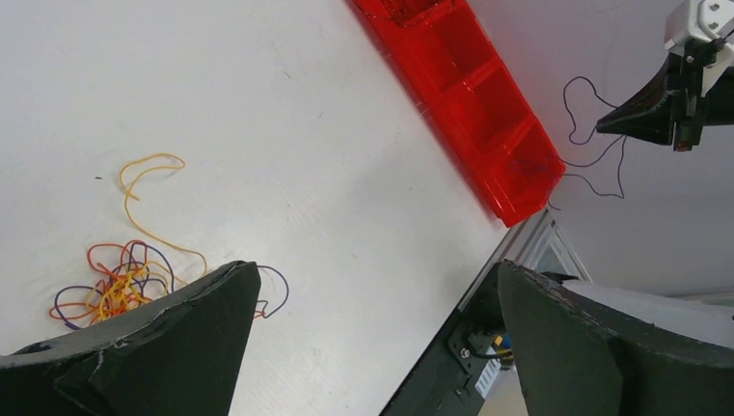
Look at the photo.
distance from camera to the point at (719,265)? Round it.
71 centimetres
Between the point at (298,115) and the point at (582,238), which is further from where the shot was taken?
The point at (582,238)
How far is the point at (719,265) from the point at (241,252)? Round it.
80 centimetres
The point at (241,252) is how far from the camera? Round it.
47 centimetres
